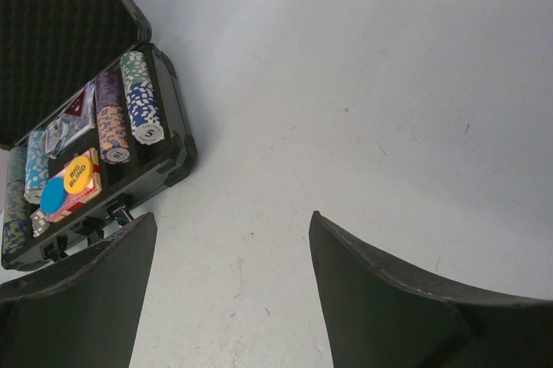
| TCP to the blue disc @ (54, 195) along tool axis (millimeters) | 180 |
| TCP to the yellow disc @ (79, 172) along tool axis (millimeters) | 193 |
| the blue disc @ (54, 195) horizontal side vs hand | left |
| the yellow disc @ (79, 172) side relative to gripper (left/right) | left |
